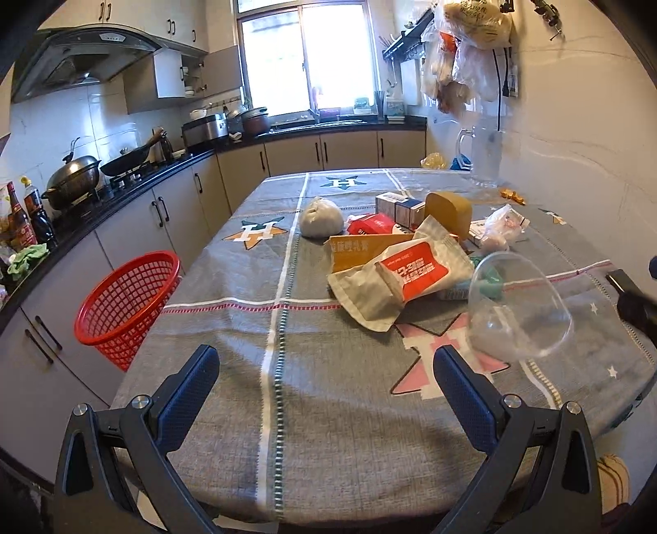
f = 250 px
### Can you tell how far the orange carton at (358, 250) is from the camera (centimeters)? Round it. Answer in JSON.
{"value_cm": 23}

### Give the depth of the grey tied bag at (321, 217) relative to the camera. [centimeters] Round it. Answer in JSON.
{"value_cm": 32}

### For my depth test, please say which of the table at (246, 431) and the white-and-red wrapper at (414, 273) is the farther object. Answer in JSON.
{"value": "white-and-red wrapper"}

